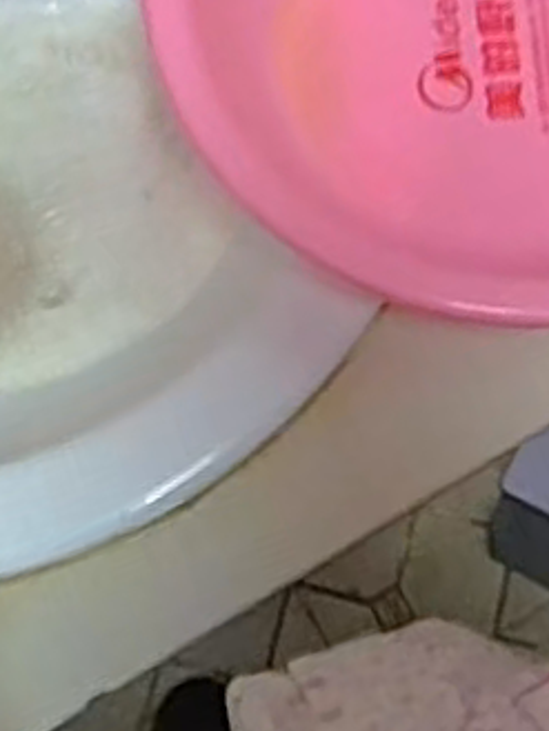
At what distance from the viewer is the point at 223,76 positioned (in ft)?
1.958

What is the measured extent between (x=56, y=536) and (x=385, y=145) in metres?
0.256

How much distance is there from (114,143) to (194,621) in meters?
0.287

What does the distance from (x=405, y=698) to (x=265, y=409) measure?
220 mm

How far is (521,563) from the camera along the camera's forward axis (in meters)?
1.381

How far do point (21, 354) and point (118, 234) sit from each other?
0.088 meters

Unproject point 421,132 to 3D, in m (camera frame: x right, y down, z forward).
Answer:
(0.076, -0.122, 0.678)

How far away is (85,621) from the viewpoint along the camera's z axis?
0.649 m

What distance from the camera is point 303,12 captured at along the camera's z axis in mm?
671

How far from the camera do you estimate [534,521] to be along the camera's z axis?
1377 millimetres

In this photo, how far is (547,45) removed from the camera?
0.688m

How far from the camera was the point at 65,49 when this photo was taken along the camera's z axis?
0.791 metres

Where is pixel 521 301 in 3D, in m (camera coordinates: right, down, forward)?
(0.110, -0.029, 0.586)

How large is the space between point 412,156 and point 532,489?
2.511 ft

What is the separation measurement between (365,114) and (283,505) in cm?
20.4

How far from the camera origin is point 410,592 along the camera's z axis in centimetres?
138.4

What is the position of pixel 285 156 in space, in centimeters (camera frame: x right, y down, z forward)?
(0.5, -9.9, 61.6)

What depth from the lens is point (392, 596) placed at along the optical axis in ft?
4.531
